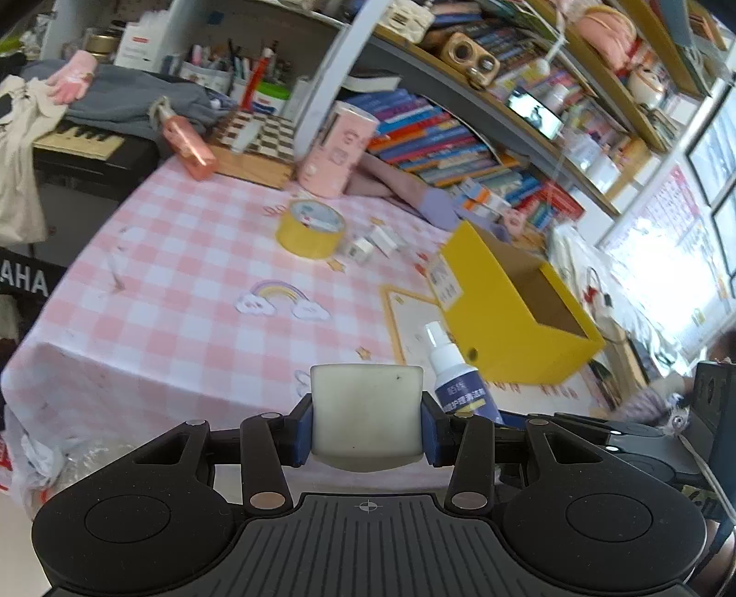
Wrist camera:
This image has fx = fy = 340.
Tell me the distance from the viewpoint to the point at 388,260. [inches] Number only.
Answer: 21
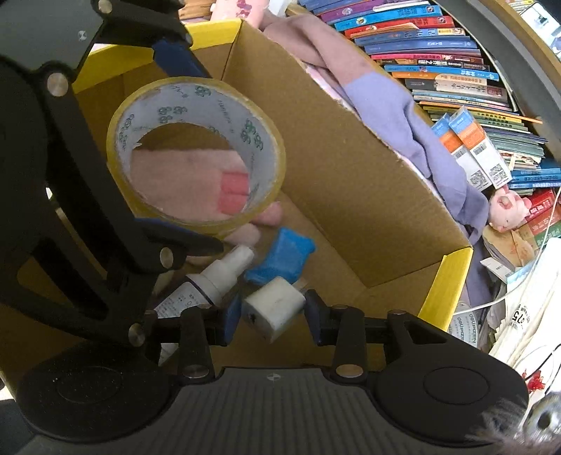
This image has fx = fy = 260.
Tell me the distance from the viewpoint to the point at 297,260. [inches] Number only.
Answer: 8
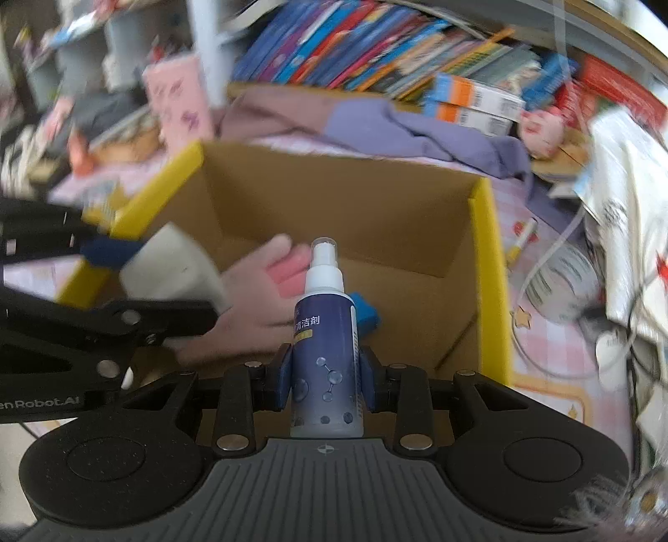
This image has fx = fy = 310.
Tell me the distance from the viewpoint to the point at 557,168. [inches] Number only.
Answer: 13
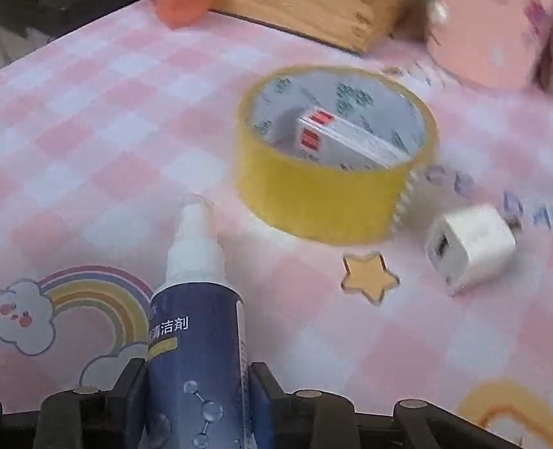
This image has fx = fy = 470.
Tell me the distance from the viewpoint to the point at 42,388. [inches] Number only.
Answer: 6
